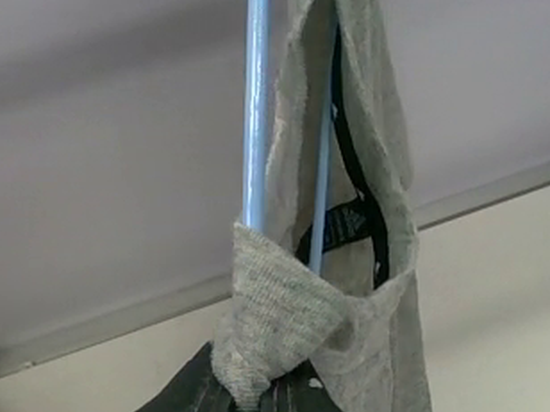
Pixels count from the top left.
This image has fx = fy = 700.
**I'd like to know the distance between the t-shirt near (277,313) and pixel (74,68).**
Around 36.5 centimeters.

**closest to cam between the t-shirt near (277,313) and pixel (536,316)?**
The t-shirt near (277,313).

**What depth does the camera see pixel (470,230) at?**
Around 66.0 centimeters.

